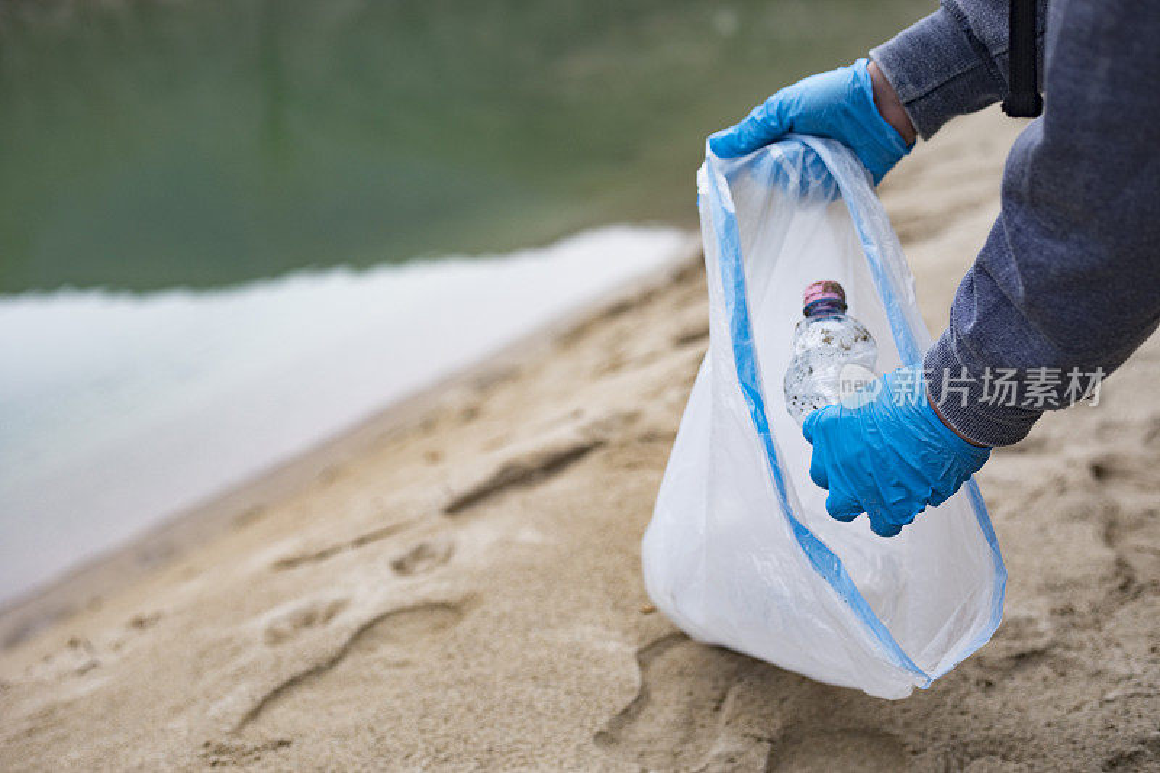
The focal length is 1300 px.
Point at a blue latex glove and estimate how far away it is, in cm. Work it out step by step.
Position in the image: (821, 118)
Opposite edges: (709, 138), (896, 129)
Size in pixels = √((896 - 709)² + (138 - 129)²) = 187 px
Real size ≈ 15.9 cm
Distance = focal length · real size / size in pixels = 1300 · 15.9 / 187 = 110.5 cm
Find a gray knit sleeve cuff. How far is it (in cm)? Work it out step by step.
Position in the image: (972, 399)
Opposite edges: (925, 357), (1018, 441)
Size in pixels = √((1018 - 925)² + (441 - 357)²) = 125 px
Real size ≈ 8.8 cm
Distance = focal length · real size / size in pixels = 1300 · 8.8 / 125 = 91.5 cm
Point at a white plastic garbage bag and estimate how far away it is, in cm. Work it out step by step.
Position in the image: (756, 454)
Opposite edges: (764, 150), (843, 685)
Size in pixels = √((843 - 764)² + (685 - 150)²) = 541 px
Real size ≈ 43.9 cm
Distance = focal length · real size / size in pixels = 1300 · 43.9 / 541 = 105.5 cm
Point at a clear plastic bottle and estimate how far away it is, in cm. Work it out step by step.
Position in the image: (827, 351)
Opposite edges: (804, 421), (840, 284)
Size in pixels = √((840 - 804)² + (421 - 284)²) = 142 px
Real size ≈ 11.3 cm
Distance = focal length · real size / size in pixels = 1300 · 11.3 / 142 = 103.5 cm
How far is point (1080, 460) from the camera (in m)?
1.297
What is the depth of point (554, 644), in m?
1.161
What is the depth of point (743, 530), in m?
1.030
